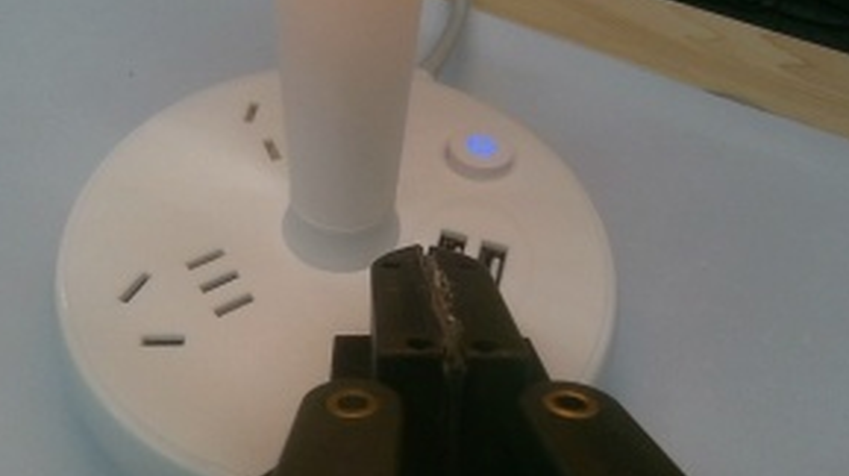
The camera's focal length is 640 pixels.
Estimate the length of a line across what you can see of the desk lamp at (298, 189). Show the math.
Physical size ≈ 10.9 cm
Edges: (58, 264), (516, 122)
Size in the image = sqrt((516 - 58)^2 + (264 - 122)^2) = 480 px
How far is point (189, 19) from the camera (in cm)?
23.3
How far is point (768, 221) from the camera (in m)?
0.18
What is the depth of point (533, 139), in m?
0.15
